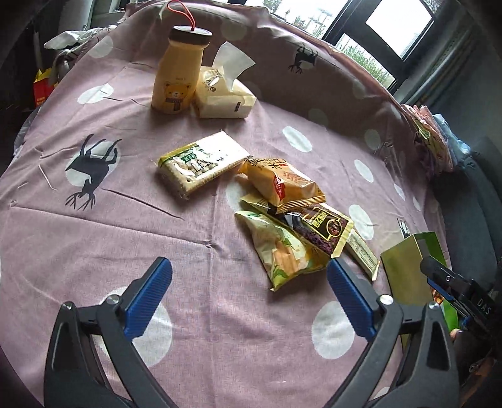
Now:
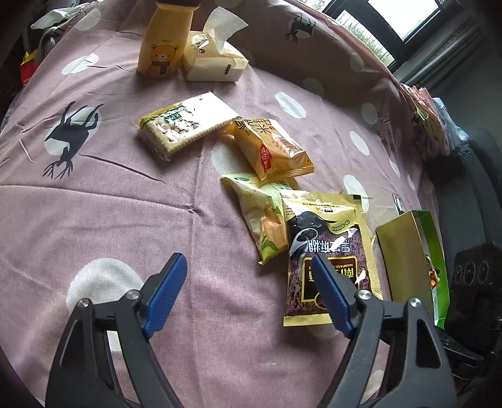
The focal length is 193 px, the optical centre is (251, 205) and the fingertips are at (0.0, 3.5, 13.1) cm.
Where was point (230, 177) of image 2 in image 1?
[243, 214]
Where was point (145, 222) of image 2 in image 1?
[167, 256]
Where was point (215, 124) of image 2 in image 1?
[228, 164]
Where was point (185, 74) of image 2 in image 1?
[198, 111]
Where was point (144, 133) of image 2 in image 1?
[163, 172]
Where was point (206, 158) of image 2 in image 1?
[221, 197]
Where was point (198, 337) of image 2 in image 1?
[215, 357]
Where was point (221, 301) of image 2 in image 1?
[236, 326]
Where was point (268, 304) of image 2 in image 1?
[278, 328]
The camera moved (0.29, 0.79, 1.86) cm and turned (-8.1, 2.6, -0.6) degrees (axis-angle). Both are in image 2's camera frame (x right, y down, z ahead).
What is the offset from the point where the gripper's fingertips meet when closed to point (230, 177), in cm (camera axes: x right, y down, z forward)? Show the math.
Match in image 1: (243, 214)
Lens distortion: small
Corrected for the turn = (243, 214) rotated by (8.1, -2.6, 0.6) degrees = (234, 187)
Parallax in y = 187 - 177 = 10 px
Pixels from centre = 187 - 205 = -18 px
Depth = (focal length * move down - pixels from centre * move ahead) / parallax = (193 * 0.79 - (-18) * 1.86) / 10 = (152.47 - (-33.48)) / 10 = 185.95 / 10 = 18.6 cm
Right of the camera = (x - centre x) * depth / focal length = (230 - 251) * 18.6 / 193 = -2.0 cm
Down from the camera = (y - centre y) * depth / focal length = (177 - 205) * 18.6 / 193 = -2.7 cm
From the fingertips = (right, down, depth) - fingertips = (-2.0, -2.7, 18.6) - (0.0, 3.5, 13.1) = (-2.0, -6.2, 5.5) cm
Is that point where the fingertips would close? no
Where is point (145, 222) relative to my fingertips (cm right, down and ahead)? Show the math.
Match in image 1: (167, 256)
Lens distortion: too large to triangulate
Depth: about 13.5 cm
Right of the camera: about -8.4 cm
Down from the camera: about 1.4 cm
From the fingertips = (right, down, depth) - fingertips = (-8.4, 1.4, 13.5) - (0.0, 3.5, 13.1) = (-8.4, -2.1, 0.4) cm
Is that point where the fingertips would close? no
